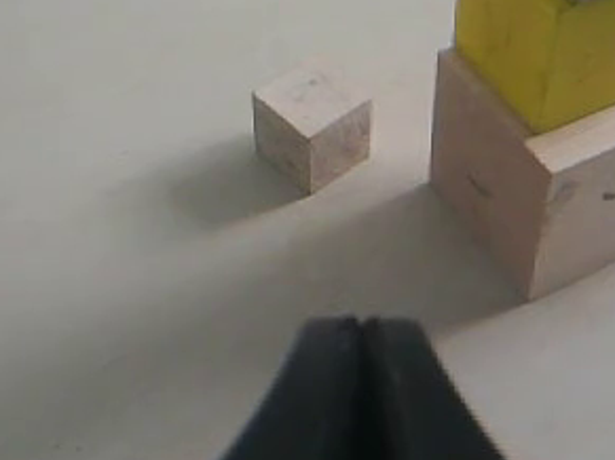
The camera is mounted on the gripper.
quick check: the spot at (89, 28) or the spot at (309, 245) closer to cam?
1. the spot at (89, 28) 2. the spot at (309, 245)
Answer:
2
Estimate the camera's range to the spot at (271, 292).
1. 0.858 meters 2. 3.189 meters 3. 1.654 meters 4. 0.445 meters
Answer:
4
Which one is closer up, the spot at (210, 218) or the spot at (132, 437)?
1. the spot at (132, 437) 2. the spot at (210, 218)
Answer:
1
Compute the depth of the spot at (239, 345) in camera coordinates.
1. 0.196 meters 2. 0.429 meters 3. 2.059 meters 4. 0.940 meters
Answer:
2
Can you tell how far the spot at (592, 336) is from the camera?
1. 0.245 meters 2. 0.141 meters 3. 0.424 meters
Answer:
3
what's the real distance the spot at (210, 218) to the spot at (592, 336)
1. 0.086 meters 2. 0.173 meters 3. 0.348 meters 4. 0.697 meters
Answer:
2
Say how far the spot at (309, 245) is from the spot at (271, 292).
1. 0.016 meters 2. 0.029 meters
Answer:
2
